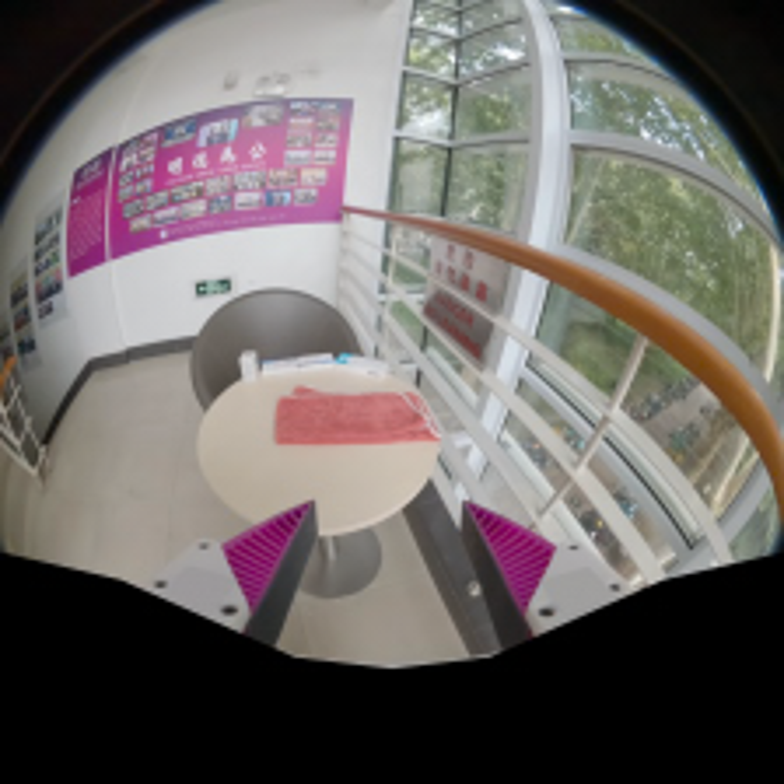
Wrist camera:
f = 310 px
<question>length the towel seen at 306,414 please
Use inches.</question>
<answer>Best guess, 14.1 in.</answer>
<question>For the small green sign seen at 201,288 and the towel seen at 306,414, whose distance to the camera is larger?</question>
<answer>The small green sign, I'd say.</answer>
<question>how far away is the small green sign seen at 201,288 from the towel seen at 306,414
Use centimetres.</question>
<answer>I get 225.5 cm.</answer>
